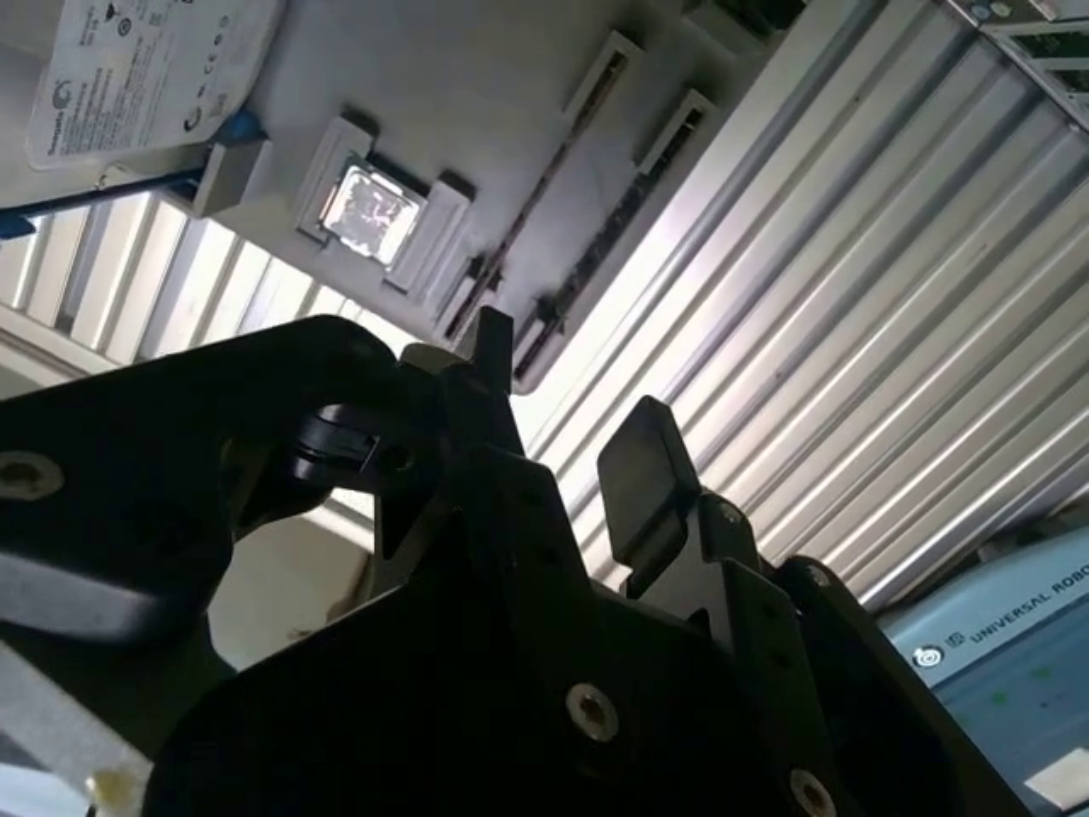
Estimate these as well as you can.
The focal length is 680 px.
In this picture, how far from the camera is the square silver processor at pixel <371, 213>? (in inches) About 11.2 inches.
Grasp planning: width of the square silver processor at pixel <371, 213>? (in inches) The square silver processor at pixel <371, 213>: about 1.4 inches.
